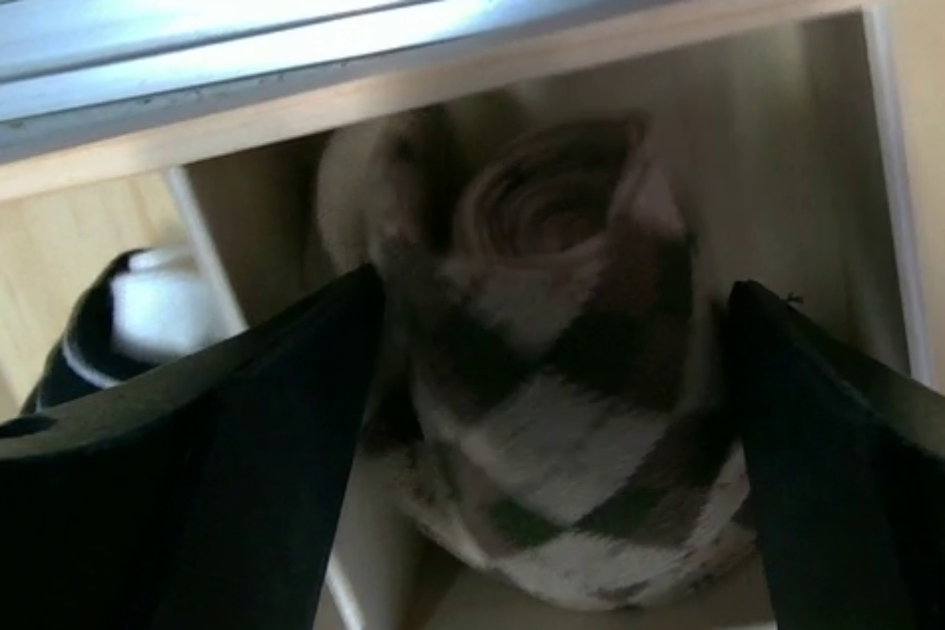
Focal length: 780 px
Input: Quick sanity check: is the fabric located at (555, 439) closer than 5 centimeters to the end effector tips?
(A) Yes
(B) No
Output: A
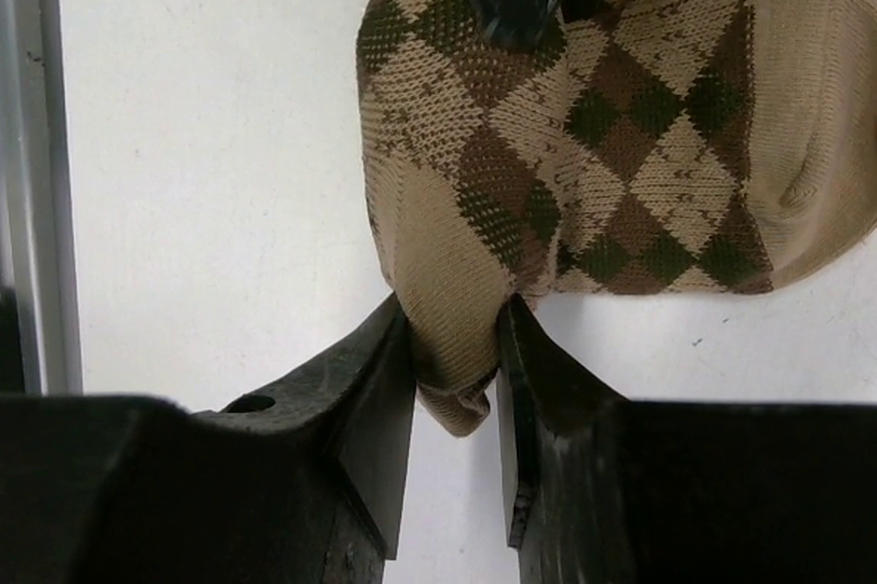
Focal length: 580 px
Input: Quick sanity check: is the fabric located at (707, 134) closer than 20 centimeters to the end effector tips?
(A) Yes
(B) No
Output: A
